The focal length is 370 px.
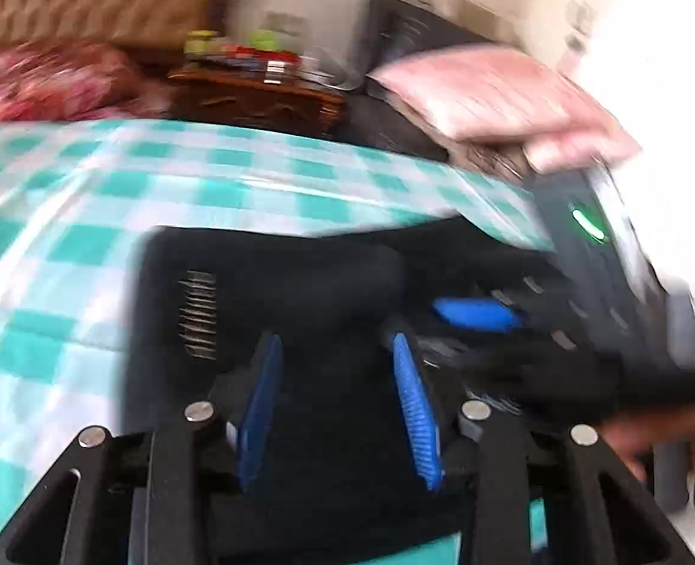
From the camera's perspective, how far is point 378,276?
0.254 m

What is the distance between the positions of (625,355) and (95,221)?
1.300 feet

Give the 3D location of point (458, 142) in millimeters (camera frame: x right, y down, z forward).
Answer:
(279, -346, 848)

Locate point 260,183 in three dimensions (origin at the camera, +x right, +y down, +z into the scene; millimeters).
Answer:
(-104, -118, 421)

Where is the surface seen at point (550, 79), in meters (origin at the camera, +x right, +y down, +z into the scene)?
(0.598, -0.572, 0.837)

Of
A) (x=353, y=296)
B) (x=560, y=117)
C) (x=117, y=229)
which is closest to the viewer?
(x=353, y=296)

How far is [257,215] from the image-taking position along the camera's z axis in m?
0.364

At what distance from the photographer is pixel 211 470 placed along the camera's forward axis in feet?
0.214

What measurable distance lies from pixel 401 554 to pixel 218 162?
45.9 cm

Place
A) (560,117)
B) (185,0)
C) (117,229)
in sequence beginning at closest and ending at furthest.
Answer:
(117,229) → (560,117) → (185,0)

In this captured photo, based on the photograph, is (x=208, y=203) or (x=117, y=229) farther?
(x=208, y=203)

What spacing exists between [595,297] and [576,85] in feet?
4.998

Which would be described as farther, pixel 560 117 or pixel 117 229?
pixel 560 117

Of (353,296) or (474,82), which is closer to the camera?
(353,296)

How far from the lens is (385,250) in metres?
0.274

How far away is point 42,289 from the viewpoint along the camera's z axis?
21.0 cm

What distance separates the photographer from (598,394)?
11.8 cm

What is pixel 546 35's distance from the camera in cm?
123.3

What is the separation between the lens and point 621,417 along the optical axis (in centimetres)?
11.8

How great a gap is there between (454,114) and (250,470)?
908 millimetres

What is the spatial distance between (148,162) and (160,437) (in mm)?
434

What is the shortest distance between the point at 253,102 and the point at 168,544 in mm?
1183

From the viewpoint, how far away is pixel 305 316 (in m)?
0.226
